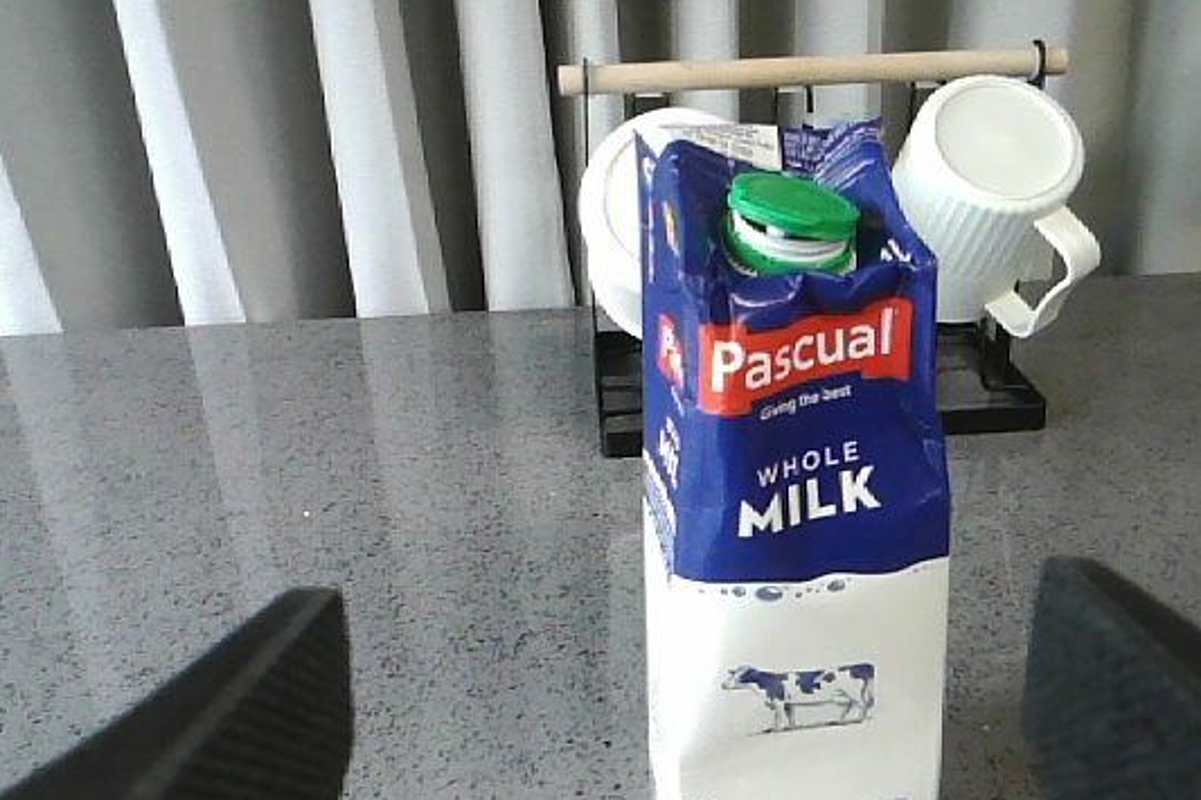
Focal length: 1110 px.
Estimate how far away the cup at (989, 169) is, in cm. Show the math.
True span ≈ 11.8 cm
Opposite edges: (960, 79), (1041, 327)
Span in pixels = √((1041 − 960)² + (327 − 79)²) = 261 px
Distance = focal length × true span / span in pixels = 1110 × 11.8 / 261 = 50.2 cm
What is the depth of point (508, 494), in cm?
51.0
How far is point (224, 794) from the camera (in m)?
0.087
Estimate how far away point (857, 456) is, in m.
0.256
